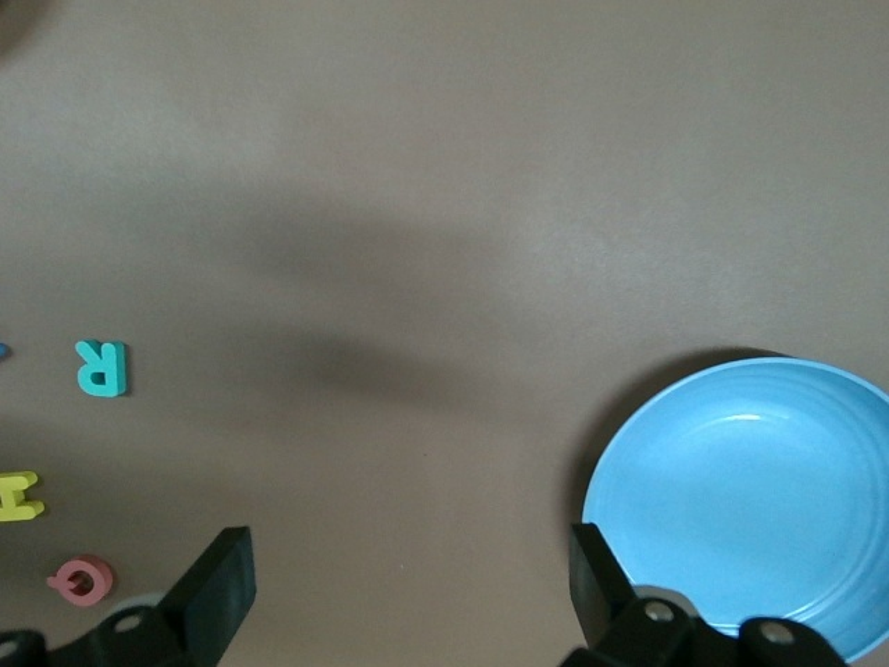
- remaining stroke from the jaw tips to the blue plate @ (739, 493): 15 cm
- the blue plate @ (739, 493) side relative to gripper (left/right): right
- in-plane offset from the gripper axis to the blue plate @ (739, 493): right by 19 cm, down by 5 cm
